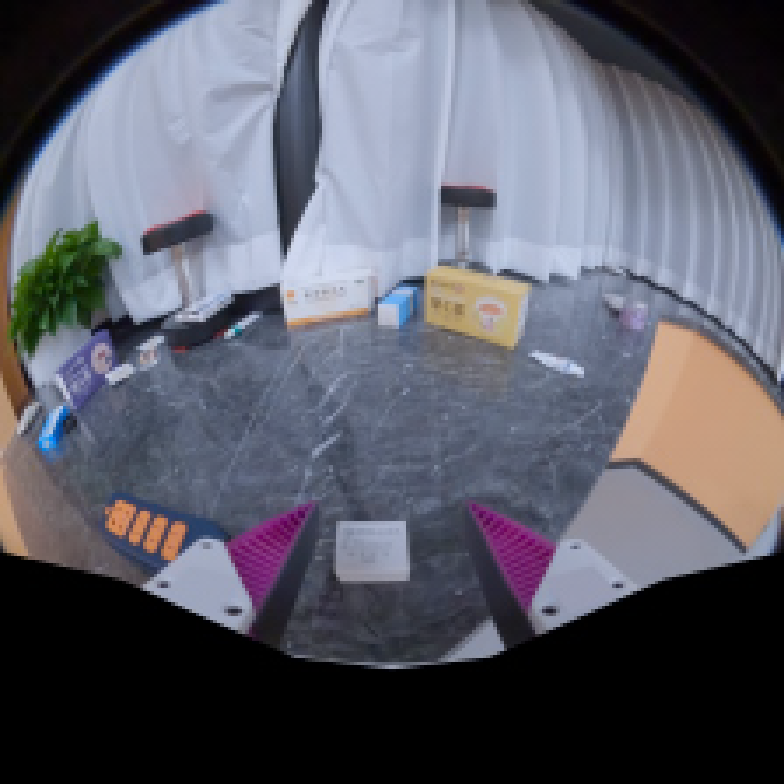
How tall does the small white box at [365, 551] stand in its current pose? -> approximately 2.8 cm
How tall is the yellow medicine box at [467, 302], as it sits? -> approximately 9.9 cm
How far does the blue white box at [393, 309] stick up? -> approximately 4.2 cm
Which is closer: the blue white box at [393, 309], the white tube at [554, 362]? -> the white tube
